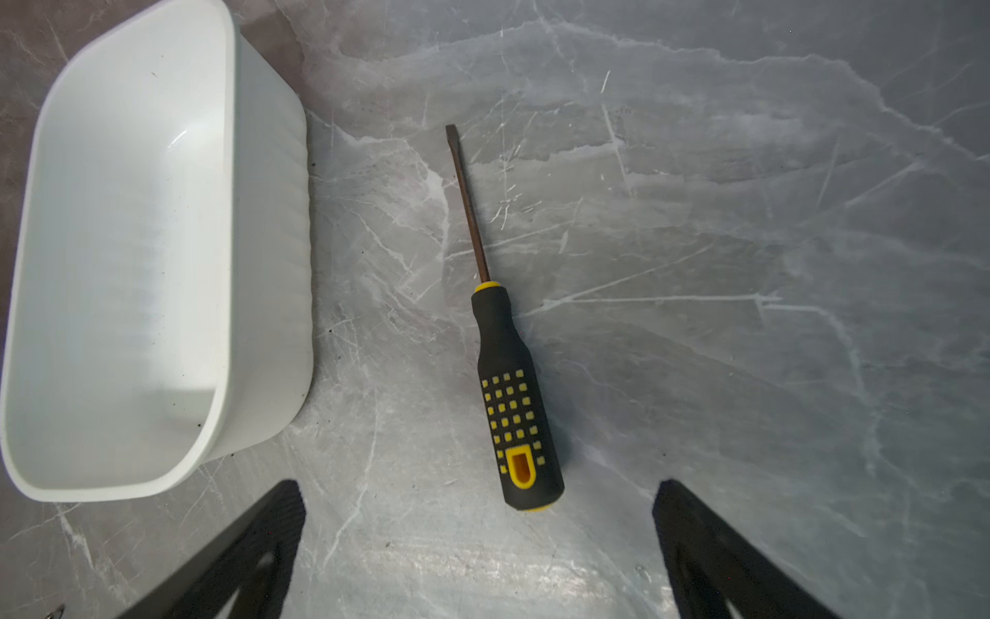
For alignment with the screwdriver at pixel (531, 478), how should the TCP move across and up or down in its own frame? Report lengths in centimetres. 2.0 cm right, 3.6 cm down
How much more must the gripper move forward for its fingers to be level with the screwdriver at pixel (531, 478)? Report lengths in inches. approx. 1.3 in
